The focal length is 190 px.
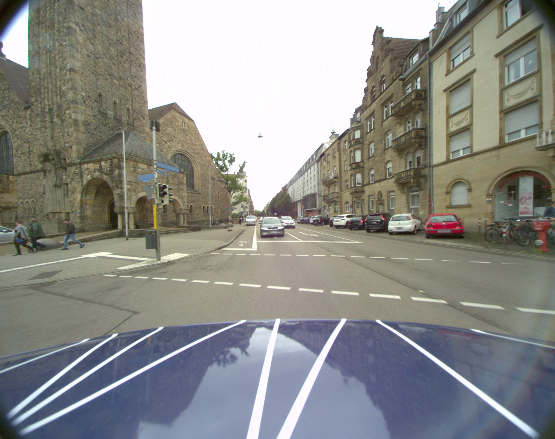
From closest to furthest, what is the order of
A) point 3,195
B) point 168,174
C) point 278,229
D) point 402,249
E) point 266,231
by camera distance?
1. point 168,174
2. point 402,249
3. point 266,231
4. point 278,229
5. point 3,195

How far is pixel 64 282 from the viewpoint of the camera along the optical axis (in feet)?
20.1

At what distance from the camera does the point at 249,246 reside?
39.0ft

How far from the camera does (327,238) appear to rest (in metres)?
15.1

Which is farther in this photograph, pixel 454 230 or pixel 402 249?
pixel 454 230

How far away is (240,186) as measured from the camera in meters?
65.0

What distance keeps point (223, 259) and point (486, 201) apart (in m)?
17.8

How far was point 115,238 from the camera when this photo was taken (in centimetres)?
1540

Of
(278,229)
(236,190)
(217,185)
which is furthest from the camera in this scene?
(236,190)

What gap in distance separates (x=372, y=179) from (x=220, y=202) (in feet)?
97.1

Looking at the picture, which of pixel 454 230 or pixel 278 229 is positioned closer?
pixel 454 230

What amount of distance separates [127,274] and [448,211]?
855 inches

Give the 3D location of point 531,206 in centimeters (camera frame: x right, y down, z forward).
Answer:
(1772, -103, 1366)

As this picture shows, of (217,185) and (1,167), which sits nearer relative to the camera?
(1,167)

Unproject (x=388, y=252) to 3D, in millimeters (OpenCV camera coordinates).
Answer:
(4905, 1382, 8659)

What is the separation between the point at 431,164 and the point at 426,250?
41.8ft

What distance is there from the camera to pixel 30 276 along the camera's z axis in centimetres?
661

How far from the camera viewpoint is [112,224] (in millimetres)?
20777

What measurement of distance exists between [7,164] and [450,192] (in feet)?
151

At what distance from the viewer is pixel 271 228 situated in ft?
49.1

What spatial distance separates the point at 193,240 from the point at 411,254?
13446mm

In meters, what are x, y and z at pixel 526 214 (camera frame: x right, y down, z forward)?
(14.95, -0.42, 11.76)

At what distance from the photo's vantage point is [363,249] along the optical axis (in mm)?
9524
